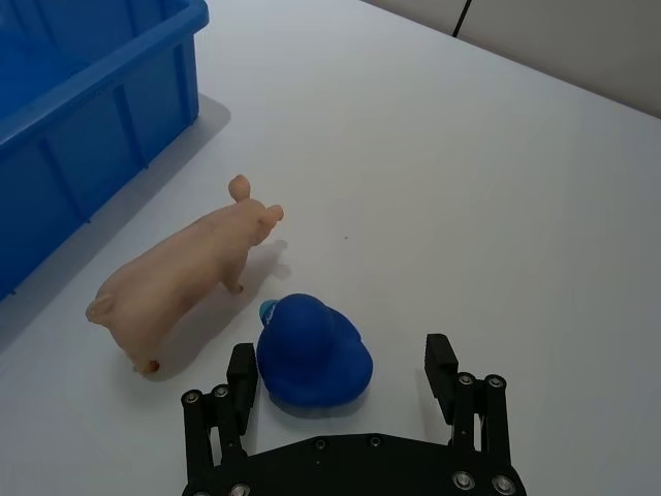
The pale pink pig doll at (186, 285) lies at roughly 15.9 centimetres from the camera.
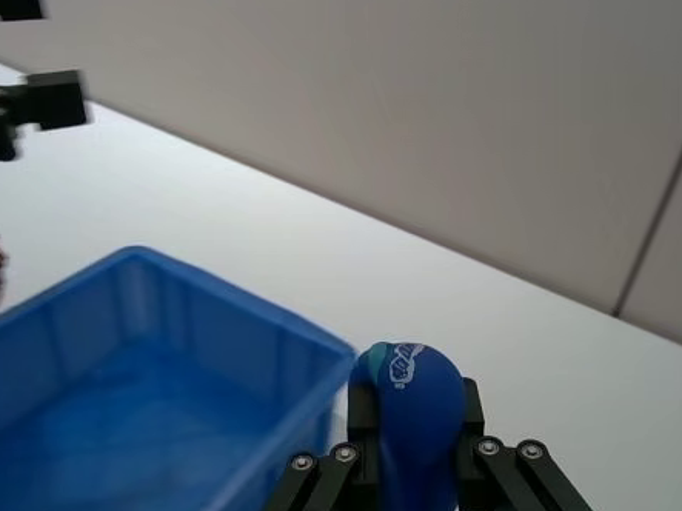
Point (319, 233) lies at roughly 58.1 centimetres from the camera.
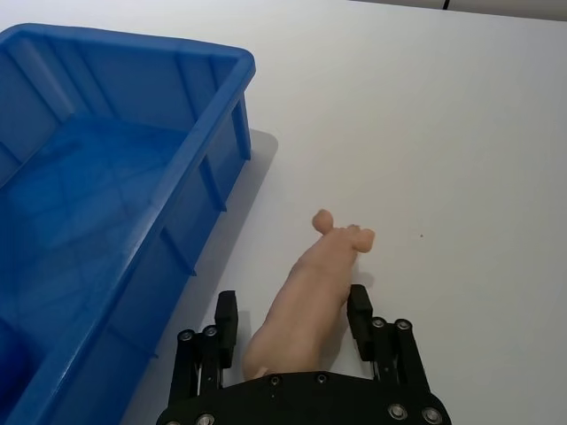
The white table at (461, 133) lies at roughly 27.1 centimetres from the camera.
